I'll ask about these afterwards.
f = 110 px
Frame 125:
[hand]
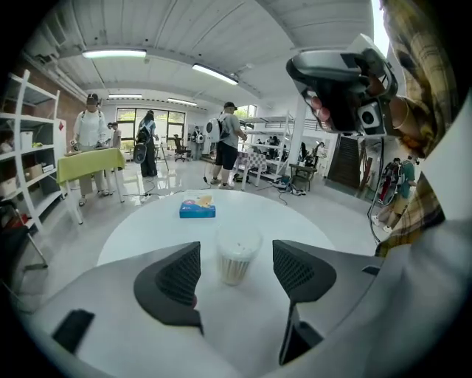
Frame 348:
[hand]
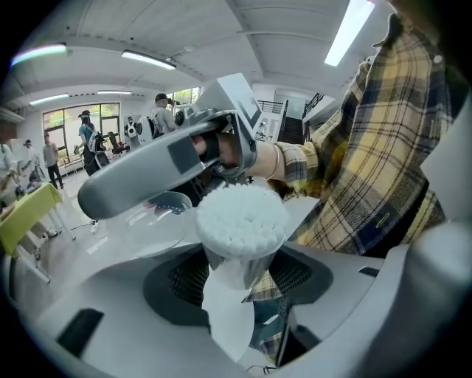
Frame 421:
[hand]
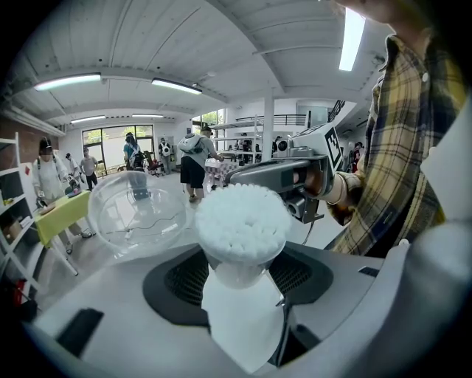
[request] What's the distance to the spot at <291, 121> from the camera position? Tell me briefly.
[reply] Roughly 7.24 m.
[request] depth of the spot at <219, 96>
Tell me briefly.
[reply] Depth: 2.98 m.
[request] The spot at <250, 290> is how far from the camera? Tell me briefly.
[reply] Approximately 0.32 m.
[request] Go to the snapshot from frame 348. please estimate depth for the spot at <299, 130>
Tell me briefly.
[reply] Approximately 6.11 m.
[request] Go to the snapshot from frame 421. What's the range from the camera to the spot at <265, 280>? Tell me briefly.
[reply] The camera is 0.36 m from the spot at <265, 280>.
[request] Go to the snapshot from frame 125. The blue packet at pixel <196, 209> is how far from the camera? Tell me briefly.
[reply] Looks like 0.26 m.
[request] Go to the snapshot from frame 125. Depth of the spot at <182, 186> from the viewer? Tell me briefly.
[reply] I'd say 2.13 m.
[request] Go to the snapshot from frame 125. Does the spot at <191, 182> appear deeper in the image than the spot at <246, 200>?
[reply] yes
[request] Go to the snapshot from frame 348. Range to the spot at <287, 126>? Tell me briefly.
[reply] Around 6.17 m.
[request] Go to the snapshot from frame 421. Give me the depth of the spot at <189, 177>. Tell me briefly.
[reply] About 2.02 m.
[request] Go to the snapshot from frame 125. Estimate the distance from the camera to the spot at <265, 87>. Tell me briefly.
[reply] Looks like 2.71 m.
